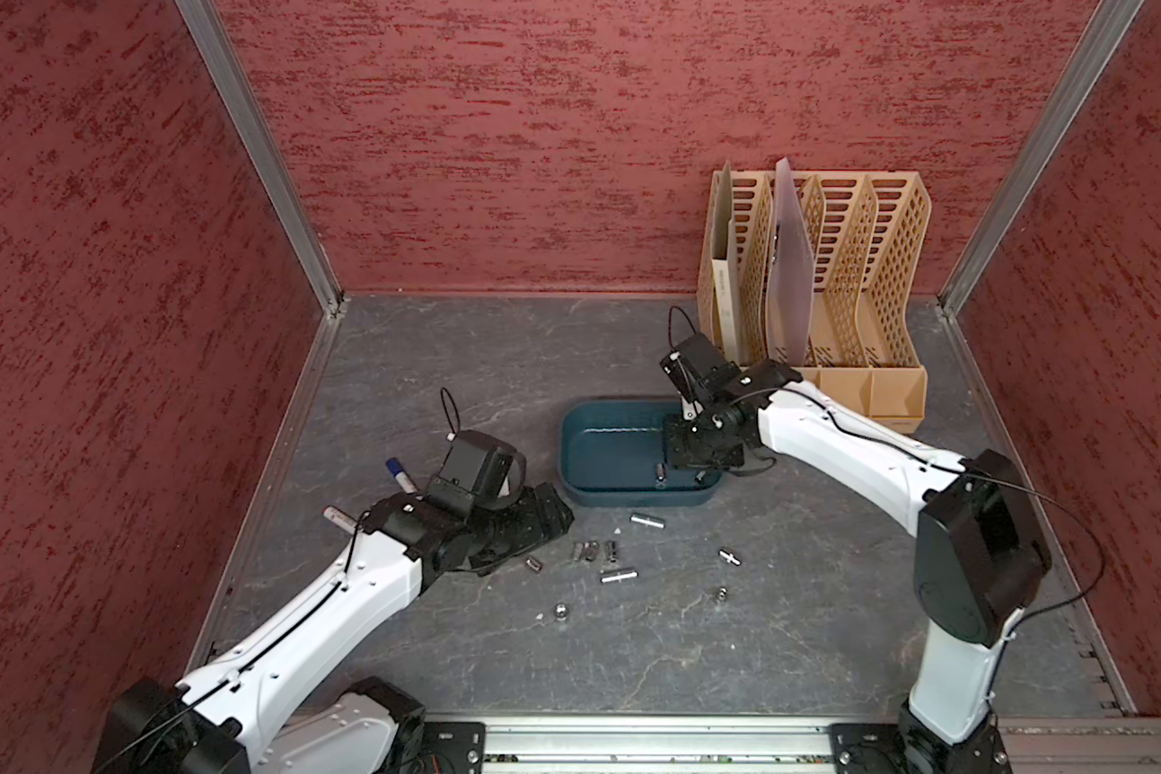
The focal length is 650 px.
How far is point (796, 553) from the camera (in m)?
0.92
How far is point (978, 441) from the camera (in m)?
1.05
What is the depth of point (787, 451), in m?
0.62
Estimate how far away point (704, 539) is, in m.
0.93
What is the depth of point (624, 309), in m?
1.22
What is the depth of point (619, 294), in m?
1.27
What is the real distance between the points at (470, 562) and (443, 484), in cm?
15.5
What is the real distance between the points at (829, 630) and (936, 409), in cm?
43.4
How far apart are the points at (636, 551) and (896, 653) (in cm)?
35.8
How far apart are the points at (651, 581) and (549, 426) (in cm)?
30.0
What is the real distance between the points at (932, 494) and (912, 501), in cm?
1.6
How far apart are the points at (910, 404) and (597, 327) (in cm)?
55.2
